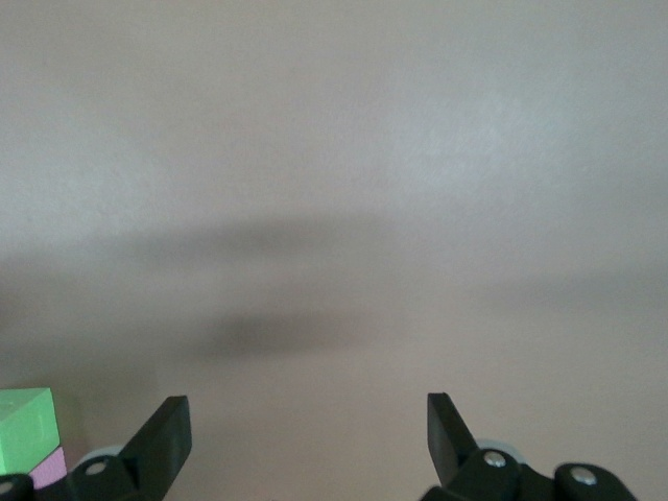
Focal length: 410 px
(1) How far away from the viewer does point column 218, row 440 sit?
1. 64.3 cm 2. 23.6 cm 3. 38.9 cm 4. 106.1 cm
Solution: 3.
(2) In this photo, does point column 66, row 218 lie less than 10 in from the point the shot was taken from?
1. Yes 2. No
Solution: 2.
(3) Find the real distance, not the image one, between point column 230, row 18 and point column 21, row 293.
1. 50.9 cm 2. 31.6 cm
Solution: 2.
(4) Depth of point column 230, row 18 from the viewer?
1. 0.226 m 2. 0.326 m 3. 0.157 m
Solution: 2.
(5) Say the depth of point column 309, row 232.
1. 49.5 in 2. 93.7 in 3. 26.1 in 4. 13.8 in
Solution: 4.
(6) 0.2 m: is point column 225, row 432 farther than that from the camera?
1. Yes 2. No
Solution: 1.
